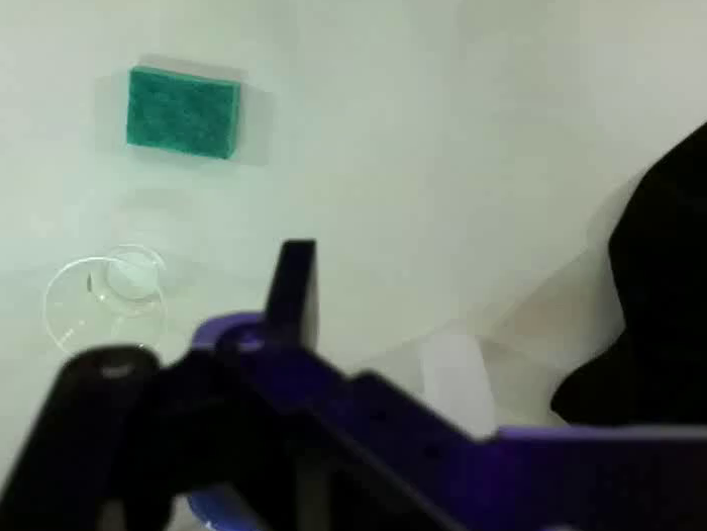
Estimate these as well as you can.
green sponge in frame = yes
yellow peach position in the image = not in view
